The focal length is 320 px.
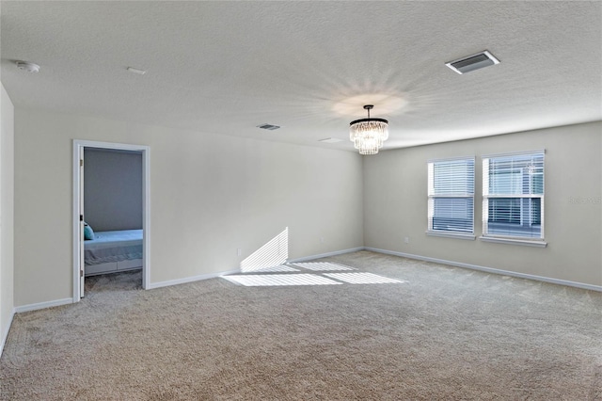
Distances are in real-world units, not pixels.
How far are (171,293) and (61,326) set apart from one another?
134 centimetres

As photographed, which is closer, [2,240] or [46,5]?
[46,5]

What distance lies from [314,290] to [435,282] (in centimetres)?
193

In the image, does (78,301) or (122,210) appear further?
(122,210)

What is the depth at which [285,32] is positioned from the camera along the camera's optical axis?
2053 mm

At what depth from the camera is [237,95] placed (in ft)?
11.1

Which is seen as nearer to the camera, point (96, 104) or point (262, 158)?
point (96, 104)

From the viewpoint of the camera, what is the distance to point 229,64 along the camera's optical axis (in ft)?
8.45

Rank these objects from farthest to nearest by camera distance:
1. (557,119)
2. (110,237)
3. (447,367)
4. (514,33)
1. (110,237)
2. (557,119)
3. (447,367)
4. (514,33)

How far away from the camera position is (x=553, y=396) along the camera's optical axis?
2.24 m

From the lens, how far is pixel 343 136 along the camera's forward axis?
223 inches

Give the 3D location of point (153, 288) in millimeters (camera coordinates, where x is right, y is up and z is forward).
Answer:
(-2164, -1293, 4773)

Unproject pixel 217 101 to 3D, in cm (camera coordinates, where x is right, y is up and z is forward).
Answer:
(-92, 109, 358)

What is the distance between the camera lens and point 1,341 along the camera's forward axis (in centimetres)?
291

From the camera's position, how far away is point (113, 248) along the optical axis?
563 centimetres

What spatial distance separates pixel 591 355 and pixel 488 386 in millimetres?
1218

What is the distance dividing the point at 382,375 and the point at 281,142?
4.68 m

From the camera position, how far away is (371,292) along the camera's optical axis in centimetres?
457

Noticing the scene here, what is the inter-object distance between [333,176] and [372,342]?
183 inches

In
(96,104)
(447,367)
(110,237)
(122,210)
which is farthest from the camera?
(122,210)

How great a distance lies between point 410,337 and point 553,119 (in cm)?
363

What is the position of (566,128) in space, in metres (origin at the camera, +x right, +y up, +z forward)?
(3.97, 1.08, 4.86)

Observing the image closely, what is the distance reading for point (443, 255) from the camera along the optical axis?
6.44 meters
